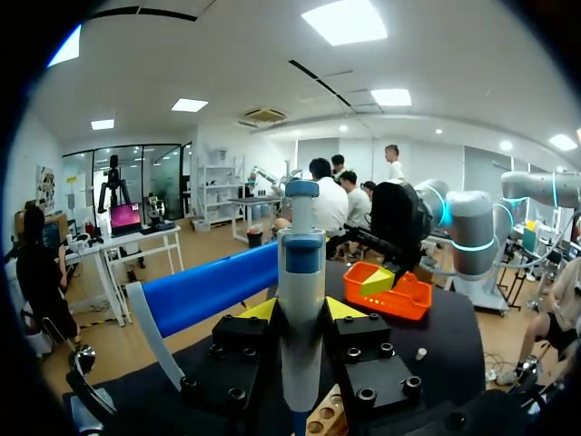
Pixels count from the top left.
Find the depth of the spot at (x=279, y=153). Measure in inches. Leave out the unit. 239.4
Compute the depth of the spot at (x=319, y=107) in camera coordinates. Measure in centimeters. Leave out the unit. 331.9
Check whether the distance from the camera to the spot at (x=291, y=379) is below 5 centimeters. no
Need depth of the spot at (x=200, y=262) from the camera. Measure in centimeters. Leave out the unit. 248.2
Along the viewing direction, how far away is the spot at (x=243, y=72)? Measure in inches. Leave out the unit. 73.2
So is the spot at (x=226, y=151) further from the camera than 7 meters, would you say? no
